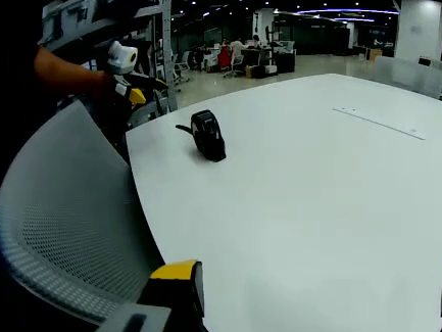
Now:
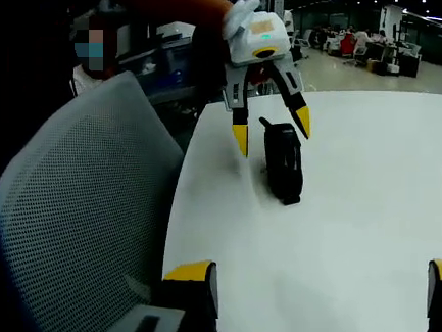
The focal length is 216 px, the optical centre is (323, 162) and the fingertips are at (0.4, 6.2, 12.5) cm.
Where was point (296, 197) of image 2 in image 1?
[223, 155]
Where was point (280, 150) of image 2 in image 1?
[205, 124]
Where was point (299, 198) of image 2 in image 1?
[225, 155]
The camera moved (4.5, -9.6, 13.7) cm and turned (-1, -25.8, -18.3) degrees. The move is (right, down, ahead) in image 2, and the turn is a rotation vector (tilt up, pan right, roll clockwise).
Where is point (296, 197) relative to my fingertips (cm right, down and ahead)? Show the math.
Match in image 1: (223, 155)
Lens distortion: small
Corrected for the turn = (223, 155) rotated by (1, 25.8, 18.3) degrees = (332, 138)
Disparity in y = 138 − 197 = -59 px
Pixels from centre = 138 − 162 = -24 px
Depth = (focal length × move down − pixels from centre × move ahead) / disparity = (216 × (-9.6) − (-24) × 13.7) / (-59) = (-2073.6 − (-328.8)) / (-59) = -1744.8 / (-59) = 29.6 cm
Right of the camera = (x − centre x) × depth / focal length = (296 − 323) × 29.6 / 216 = -3.7 cm
Down from the camera = (y − centre y) × depth / focal length = (197 − 162) × 29.6 / 216 = 4.8 cm
Offset = (right, down, depth) − fingertips = (-3.7, 4.8, 29.6) − (0.4, 6.2, 12.5) = (-4.1, -1.4, 17.1) cm
Between the fingers? no
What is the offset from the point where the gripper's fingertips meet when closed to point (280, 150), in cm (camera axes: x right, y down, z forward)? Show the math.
Match in image 1: (205, 124)
Lens distortion: too large to triangulate
Depth by eye ≈ 27.4 cm
Right of the camera = (x − centre x) × depth / focal length = (280 − 323) × 27.4 / 216 = -5.5 cm
Down from the camera = (y − centre y) × depth / focal length = (150 − 162) × 27.4 / 216 = -1.5 cm
Offset = (right, down, depth) − fingertips = (-5.5, -1.5, 27.4) − (0.4, 6.2, 12.5) = (-5.9, -7.7, 14.9) cm
Between the fingers? no
